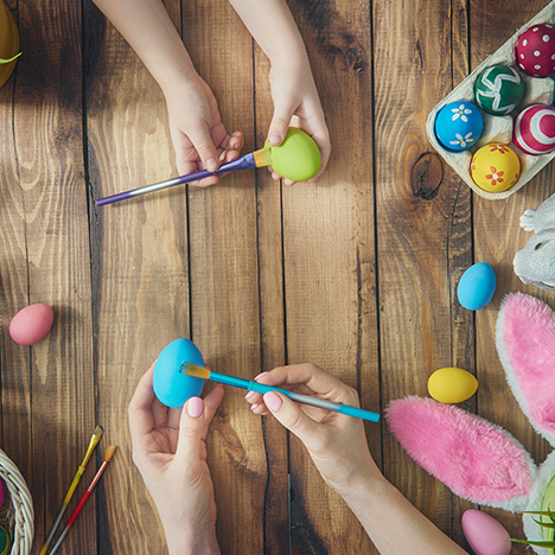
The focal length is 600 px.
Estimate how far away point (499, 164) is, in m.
0.526
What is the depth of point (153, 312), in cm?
58.3
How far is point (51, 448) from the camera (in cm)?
58.3
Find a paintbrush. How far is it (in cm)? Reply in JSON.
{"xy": [268, 388], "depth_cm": 49.8}
